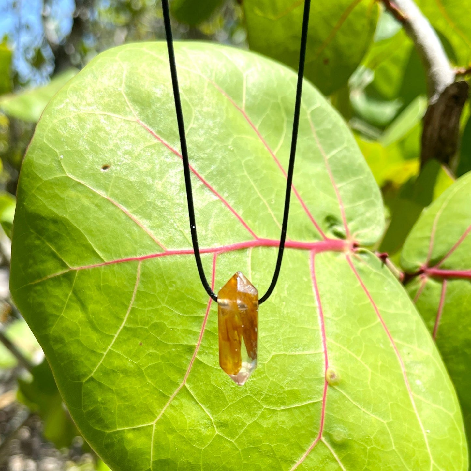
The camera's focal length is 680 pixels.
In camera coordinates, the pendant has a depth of 19.8 cm.
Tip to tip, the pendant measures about 3.3 cm.
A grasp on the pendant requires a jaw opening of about 1.1 cm.
